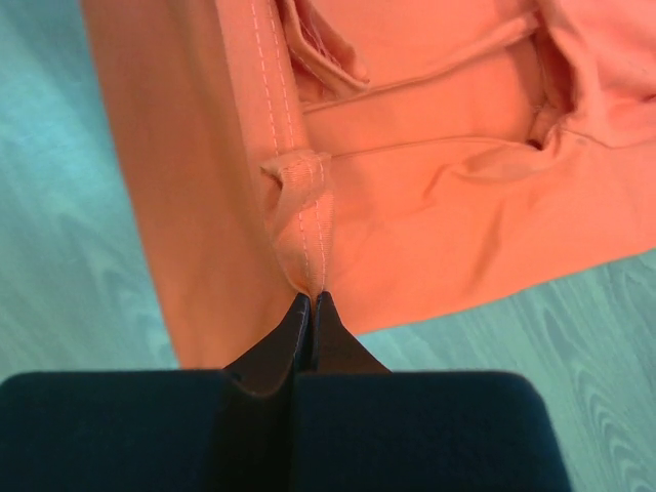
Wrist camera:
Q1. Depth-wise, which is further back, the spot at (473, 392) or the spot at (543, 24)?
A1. The spot at (543, 24)

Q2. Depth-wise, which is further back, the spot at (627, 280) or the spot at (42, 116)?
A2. The spot at (627, 280)

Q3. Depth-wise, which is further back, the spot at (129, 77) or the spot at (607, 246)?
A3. The spot at (607, 246)

